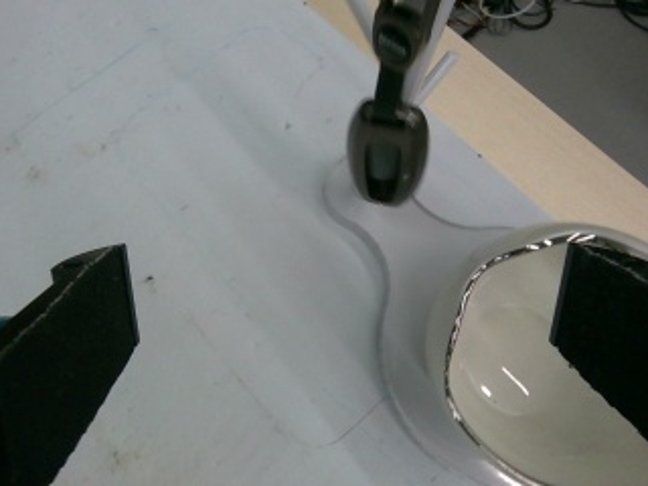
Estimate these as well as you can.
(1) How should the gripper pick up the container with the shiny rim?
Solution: Hold it gently by its rim or wall, and keep it level so it doesn't tip or slip.
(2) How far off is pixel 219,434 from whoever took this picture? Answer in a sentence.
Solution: It's 0.277 meters away.
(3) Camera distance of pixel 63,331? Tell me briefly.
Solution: Roughly 0.066 meters from the viewpoint.
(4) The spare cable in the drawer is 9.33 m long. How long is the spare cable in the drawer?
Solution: 9.33 m
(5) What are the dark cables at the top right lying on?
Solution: The grey floor.
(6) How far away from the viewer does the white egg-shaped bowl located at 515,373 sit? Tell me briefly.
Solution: About 0.286 meters from the camera.
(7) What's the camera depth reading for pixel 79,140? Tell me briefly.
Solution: Approximately 0.331 meters.
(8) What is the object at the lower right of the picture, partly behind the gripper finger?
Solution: It is a whitish bowl-like container with a shiny silver rim.
